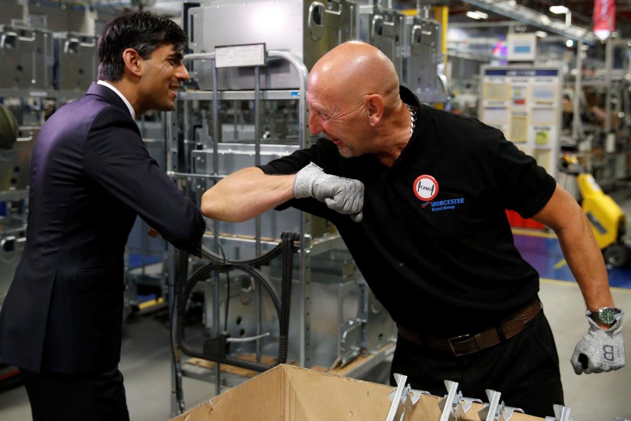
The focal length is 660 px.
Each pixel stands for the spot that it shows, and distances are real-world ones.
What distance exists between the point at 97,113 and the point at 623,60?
16.1 meters

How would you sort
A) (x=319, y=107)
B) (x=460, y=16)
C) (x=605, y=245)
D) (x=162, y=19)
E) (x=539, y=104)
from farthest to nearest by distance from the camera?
(x=460, y=16), (x=539, y=104), (x=605, y=245), (x=162, y=19), (x=319, y=107)

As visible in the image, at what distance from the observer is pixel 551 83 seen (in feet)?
29.3

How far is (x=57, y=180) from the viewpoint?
194 cm

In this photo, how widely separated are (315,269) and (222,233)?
0.62 meters

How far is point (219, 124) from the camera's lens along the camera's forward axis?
12.9 feet

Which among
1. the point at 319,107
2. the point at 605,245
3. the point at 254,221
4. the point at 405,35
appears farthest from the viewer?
the point at 605,245

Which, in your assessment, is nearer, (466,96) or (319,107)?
(319,107)

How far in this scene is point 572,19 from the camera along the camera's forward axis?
23.9 meters

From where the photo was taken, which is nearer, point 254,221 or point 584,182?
point 254,221

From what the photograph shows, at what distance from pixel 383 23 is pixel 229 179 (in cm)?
211

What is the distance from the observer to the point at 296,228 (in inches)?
128

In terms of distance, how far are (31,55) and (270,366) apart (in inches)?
110

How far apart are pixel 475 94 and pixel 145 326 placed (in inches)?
386

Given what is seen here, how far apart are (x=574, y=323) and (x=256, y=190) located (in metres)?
4.45

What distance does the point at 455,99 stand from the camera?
1227 cm

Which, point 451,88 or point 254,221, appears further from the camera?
point 451,88

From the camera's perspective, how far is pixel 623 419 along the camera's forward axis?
1209mm

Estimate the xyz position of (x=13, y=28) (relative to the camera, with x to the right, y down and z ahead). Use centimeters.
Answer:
(-198, -119, 430)

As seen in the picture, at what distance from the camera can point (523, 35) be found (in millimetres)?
9594

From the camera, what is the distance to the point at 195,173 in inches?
136

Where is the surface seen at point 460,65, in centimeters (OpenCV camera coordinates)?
(385, -385, 1738)

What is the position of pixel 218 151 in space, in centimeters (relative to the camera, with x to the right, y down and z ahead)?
(-50, -30, 335)
